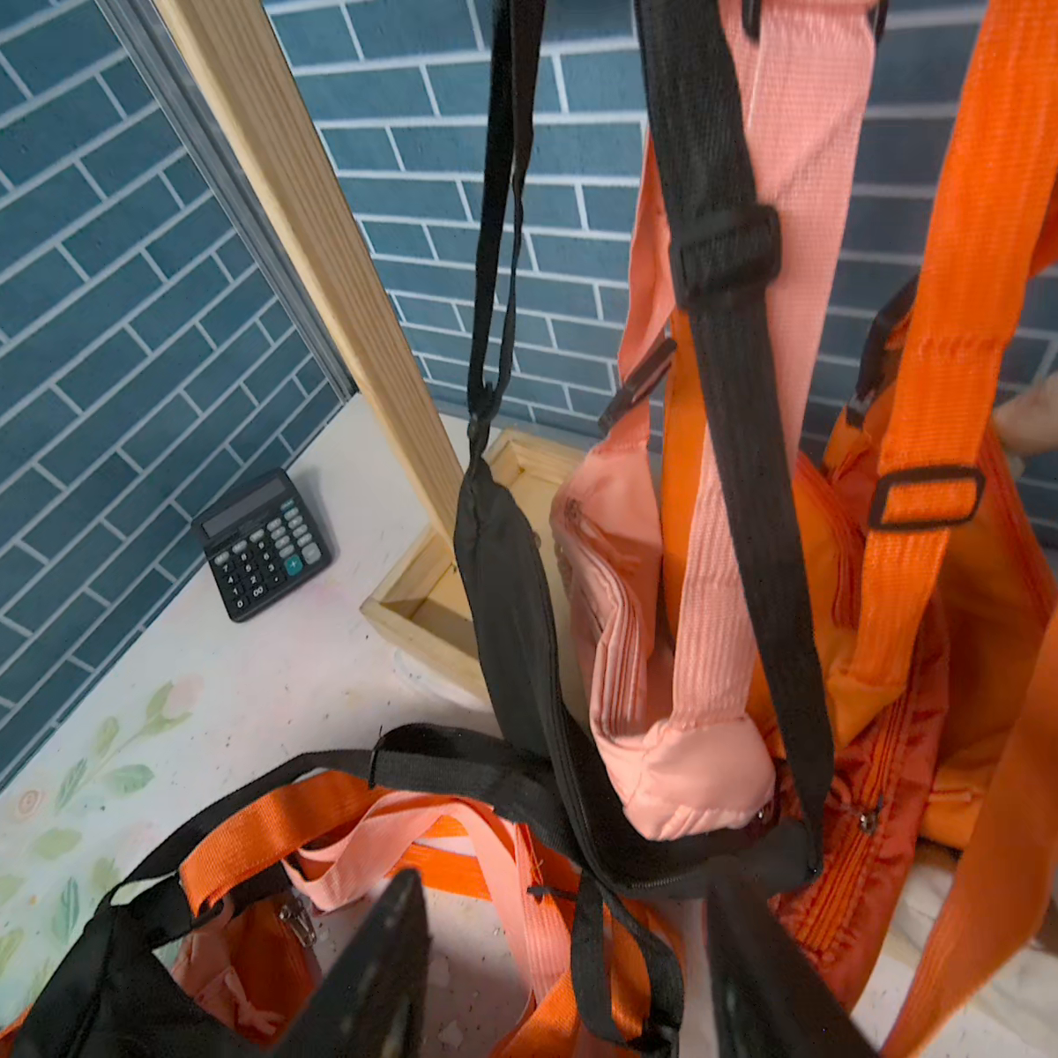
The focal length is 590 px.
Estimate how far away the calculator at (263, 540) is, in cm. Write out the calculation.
True span ≈ 11.8 cm
Opposite edges: (213, 571), (310, 512)
Span in the image = √((310 - 213)² + (571 - 512)²) = 114 px
Depth = focal length · true span / span in the image = 590 · 11.8 / 114 = 61.1 cm
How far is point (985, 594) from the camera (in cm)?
34.5
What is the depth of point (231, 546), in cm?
65.8
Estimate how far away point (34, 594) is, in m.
0.609
